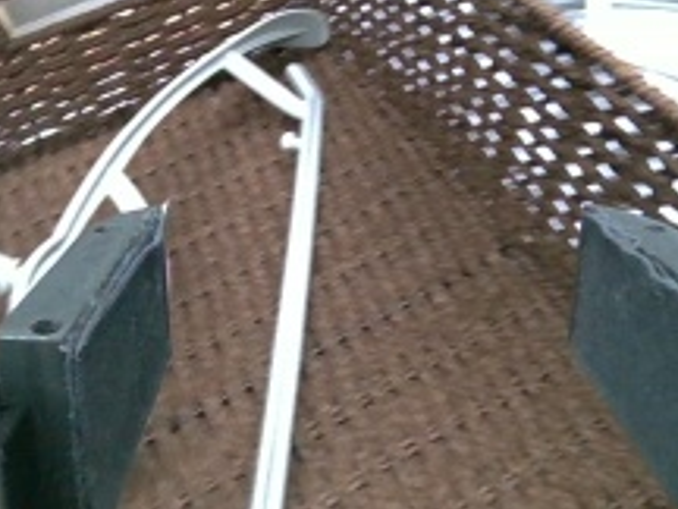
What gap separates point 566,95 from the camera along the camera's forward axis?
0.222 m

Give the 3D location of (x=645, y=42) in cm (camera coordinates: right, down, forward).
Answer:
(17.0, -11.8, 38.0)

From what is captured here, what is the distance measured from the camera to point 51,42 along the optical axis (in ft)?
1.063

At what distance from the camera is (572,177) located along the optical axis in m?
0.238

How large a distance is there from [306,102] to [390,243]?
94 mm

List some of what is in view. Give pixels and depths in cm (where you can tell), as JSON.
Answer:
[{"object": "brown woven basket", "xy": [516, 73], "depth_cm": 24.1}, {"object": "pale grey hanger", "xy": [296, 246]}]

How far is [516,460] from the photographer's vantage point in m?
0.248

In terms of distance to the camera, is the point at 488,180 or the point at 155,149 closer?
the point at 488,180

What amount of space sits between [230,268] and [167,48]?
13.5cm

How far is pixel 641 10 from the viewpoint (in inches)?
15.60

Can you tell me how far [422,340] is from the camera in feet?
0.912

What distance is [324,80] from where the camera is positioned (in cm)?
37.2

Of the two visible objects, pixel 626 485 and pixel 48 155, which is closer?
pixel 626 485

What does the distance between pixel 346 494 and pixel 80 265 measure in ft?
0.607

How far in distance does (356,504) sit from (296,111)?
19.1 centimetres

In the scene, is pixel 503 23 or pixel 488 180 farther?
pixel 488 180

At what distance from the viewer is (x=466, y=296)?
11.30 inches

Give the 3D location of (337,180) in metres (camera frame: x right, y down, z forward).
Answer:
(-0.001, -0.036, 0.331)
